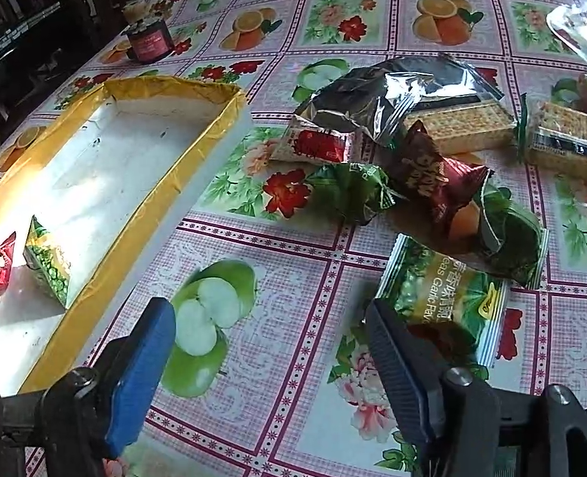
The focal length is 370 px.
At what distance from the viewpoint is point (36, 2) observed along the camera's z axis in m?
2.131

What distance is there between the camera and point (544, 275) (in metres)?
0.173

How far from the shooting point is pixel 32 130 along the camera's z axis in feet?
1.293

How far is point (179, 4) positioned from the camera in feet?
1.722

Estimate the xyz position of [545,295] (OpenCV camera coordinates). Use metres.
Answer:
(0.139, 0.034, 0.167)

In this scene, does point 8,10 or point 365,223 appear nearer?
point 365,223

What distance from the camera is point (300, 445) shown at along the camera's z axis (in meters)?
0.151

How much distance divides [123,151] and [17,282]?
15.7 centimetres

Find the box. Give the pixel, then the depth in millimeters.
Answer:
(179, 177), 226 millimeters

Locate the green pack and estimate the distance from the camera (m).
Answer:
(51, 261), 0.210 m

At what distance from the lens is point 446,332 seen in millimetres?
160

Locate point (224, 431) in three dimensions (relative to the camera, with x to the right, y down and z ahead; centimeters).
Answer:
(-3.2, 9.5, 15.9)

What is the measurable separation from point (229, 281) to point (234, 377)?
5.9cm

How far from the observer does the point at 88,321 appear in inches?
7.25

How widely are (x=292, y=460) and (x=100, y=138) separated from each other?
1.122 ft

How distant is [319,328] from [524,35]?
352 millimetres

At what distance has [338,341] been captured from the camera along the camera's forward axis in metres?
0.180

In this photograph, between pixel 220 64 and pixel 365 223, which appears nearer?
pixel 365 223
